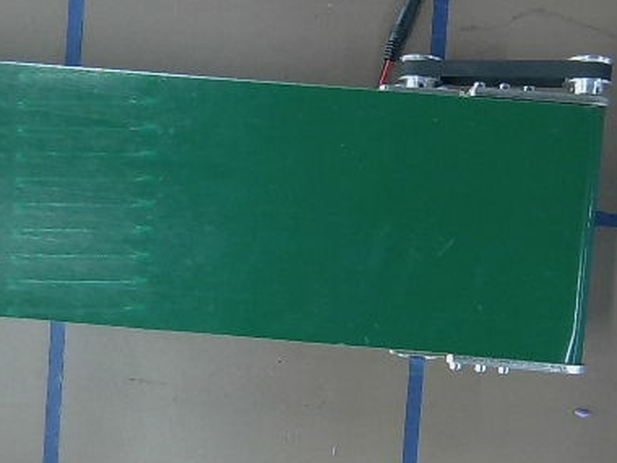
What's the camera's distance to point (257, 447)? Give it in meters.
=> Around 0.509 meters
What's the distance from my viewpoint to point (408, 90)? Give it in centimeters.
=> Around 43.6 centimeters
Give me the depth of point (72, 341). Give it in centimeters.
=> Around 51.5 centimeters
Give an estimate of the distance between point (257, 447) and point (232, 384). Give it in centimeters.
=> Around 4.7 centimeters
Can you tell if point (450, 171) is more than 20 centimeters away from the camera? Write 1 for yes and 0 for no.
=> 1
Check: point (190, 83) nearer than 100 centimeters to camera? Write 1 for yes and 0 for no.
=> 1
